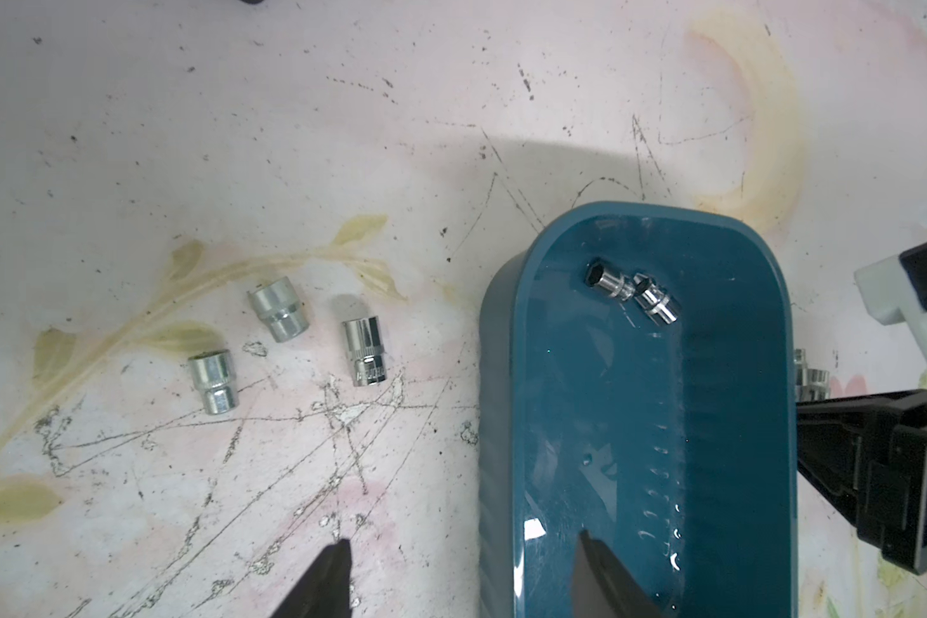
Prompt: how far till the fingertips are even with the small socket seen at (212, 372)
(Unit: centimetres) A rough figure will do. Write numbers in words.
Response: eight centimetres

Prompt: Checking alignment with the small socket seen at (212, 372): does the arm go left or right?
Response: left

